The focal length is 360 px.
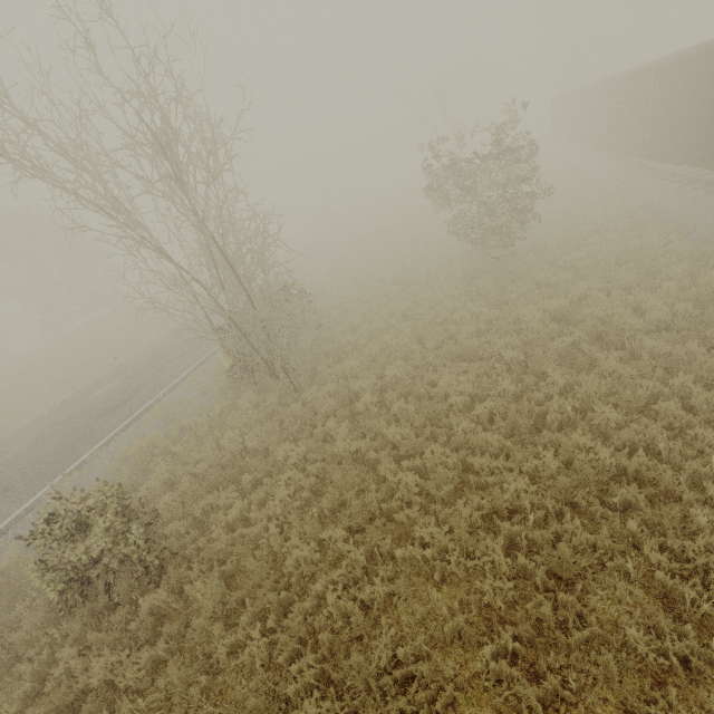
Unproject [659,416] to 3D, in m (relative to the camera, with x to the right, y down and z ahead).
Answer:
(5.53, 1.09, 6.52)

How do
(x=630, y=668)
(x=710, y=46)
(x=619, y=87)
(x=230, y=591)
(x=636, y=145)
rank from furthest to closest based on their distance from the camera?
(x=619, y=87)
(x=636, y=145)
(x=710, y=46)
(x=230, y=591)
(x=630, y=668)

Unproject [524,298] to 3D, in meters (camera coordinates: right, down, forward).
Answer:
(5.90, -2.06, 12.55)

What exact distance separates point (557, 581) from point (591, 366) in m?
5.38

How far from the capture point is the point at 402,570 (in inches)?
225

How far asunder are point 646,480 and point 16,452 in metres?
18.9

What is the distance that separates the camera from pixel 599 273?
11422mm

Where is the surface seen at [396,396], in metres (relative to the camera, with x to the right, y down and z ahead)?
(1.05, 1.05, 9.45)

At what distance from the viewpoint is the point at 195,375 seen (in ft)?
50.1

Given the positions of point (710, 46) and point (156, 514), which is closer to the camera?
point (156, 514)

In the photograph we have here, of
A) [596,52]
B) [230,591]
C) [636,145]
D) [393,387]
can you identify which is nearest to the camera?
[230,591]

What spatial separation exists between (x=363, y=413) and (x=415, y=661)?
5.16m

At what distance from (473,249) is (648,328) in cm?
774

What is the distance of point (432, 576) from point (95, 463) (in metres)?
11.1

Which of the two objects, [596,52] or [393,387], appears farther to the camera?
[596,52]

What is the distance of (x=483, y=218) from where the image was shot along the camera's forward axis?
13.6 m

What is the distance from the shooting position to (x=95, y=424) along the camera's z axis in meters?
13.4

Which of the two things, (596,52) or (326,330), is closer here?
(326,330)

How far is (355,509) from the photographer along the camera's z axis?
6.44 meters

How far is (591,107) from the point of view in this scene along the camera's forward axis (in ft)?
80.6

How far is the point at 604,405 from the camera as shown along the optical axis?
6934 millimetres

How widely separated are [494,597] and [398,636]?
1.48 m

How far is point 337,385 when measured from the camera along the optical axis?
35.4 feet
